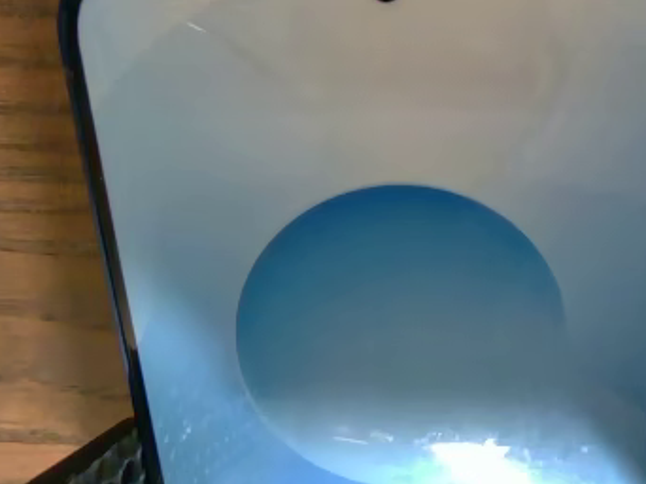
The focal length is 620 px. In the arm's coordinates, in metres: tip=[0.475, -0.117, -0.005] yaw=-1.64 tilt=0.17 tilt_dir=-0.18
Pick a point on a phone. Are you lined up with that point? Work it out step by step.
Phone: pixel (393, 114)
Spot straight below the gripper: (389, 456)
Gap right in the image ≈ 0.000 m
Gap up in the image ≈ 0.053 m
Image right, in the arm's axes = (cos(yaw), sin(yaw)) = (cos(-1.64), sin(-1.64)) = (-0.069, -0.998)
Image up, in the arm's axes = (-sin(yaw), cos(yaw)) = (0.998, -0.069)
Move = gap right · image right + gap up · image up = 0.000 · (-0.069, -0.998) + 0.053 · (0.998, -0.069) = (0.053, -0.004) m
Target = tip + move = (0.475, -0.117) + (0.053, -0.004) = (0.528, -0.121) m
Length of the move = √(0.053² + (-0.004)²) = 0.053 m
Lined up (within 0.02 m)? 0.053 ≥ 0.02, so no
